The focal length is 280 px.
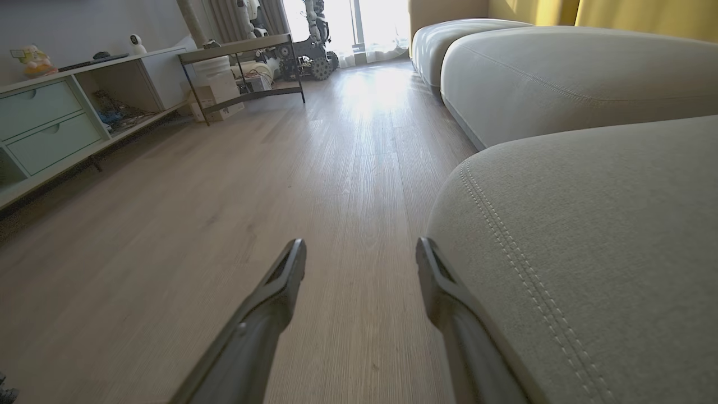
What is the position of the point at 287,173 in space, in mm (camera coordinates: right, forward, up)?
(-283, 1120, 112)

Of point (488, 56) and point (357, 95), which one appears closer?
point (488, 56)

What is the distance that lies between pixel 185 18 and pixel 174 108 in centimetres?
92.8

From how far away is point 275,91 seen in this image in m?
2.04

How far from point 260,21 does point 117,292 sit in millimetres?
2909

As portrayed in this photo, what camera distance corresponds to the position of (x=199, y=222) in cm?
90.8

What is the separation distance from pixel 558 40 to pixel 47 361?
1.37 m

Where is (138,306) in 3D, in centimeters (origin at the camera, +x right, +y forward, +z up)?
(-51.8, 64.6, -25.0)

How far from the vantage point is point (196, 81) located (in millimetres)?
1817

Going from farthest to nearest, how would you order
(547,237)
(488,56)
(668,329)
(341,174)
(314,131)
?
(314,131), (341,174), (488,56), (547,237), (668,329)

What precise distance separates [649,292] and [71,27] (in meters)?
2.57

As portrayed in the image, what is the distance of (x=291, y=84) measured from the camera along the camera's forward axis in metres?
2.71

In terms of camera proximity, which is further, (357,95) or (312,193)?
(357,95)

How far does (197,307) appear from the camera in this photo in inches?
24.43

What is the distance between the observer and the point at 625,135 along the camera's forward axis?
269mm

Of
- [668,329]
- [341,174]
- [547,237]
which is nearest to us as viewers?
[668,329]

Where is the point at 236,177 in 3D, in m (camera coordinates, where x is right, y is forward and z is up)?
(-0.502, 1.151, 0.096)

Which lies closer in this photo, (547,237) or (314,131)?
(547,237)

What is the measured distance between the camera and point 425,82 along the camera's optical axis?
5.796ft

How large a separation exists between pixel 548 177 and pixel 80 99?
1.82 m

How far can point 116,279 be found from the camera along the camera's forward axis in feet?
2.41

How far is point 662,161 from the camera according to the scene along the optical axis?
0.728ft

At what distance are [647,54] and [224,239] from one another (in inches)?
41.26
